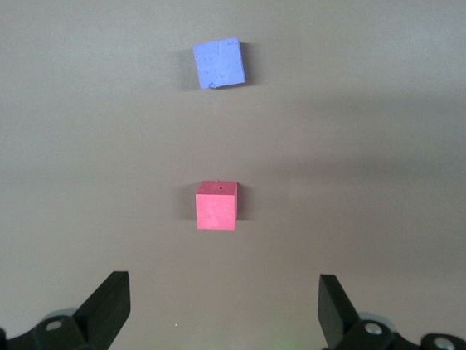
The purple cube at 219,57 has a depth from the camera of 434 mm.
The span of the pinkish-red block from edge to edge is 63 mm.
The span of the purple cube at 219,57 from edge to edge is 62 mm.
